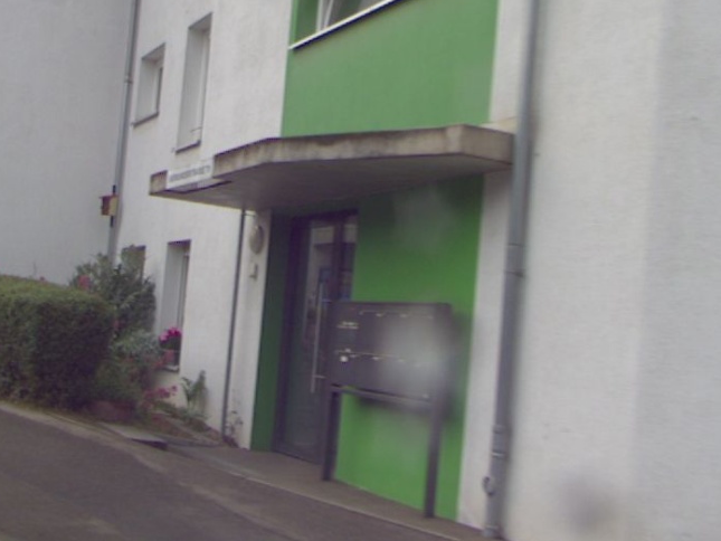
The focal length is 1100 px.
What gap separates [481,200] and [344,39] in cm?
290

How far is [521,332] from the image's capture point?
752 cm

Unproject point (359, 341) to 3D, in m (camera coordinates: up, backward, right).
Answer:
(-0.55, -9.04, -0.01)

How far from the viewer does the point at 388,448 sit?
8869 mm

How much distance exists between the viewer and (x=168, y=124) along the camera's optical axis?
48.6 ft

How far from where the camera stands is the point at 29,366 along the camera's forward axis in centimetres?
1039

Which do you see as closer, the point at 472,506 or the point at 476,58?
the point at 472,506

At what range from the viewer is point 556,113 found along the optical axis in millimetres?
7513

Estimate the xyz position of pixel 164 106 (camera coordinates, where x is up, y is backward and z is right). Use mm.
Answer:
(2174, -15007, -2693)

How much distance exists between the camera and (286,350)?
1128 centimetres

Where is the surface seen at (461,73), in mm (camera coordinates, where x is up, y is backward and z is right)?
(1446, -8582, 759)

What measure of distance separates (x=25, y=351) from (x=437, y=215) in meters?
4.39

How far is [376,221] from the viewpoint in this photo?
31.0 ft

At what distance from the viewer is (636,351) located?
664cm

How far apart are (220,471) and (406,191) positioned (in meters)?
2.70

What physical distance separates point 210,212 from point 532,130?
6217 mm

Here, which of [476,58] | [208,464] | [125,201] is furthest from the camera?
[125,201]

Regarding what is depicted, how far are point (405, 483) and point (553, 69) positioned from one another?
10.5ft

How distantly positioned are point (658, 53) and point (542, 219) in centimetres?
132

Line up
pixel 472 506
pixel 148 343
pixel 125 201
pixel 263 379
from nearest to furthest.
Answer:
pixel 472 506, pixel 263 379, pixel 148 343, pixel 125 201

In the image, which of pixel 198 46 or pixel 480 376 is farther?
pixel 198 46

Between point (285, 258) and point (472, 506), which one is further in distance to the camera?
point (285, 258)

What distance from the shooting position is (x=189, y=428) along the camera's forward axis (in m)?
12.2
